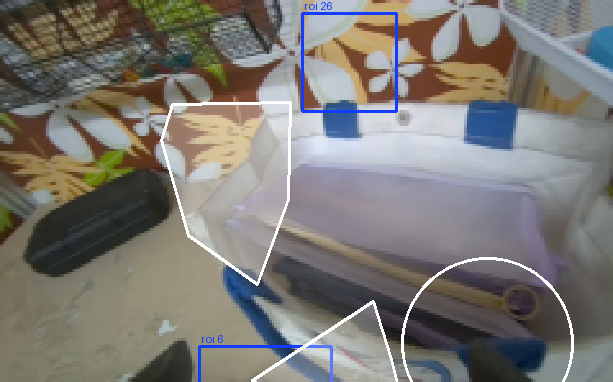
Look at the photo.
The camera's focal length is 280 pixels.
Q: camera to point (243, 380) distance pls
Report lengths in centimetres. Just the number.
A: 36.4
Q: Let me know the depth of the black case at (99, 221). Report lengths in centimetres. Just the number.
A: 57.2
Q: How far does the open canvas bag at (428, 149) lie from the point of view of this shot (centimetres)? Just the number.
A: 28.1
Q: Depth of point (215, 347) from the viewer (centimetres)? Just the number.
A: 40.4
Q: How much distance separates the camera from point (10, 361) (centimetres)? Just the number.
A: 48.9
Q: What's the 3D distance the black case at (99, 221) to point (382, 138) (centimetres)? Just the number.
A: 55.8
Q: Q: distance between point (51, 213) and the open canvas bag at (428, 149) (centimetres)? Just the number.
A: 74.4
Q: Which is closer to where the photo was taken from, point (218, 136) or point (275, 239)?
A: point (275, 239)
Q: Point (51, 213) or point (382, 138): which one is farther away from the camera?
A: point (51, 213)
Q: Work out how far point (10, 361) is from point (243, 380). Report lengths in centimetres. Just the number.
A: 41.5
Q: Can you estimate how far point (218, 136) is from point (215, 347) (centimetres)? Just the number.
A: 39.1
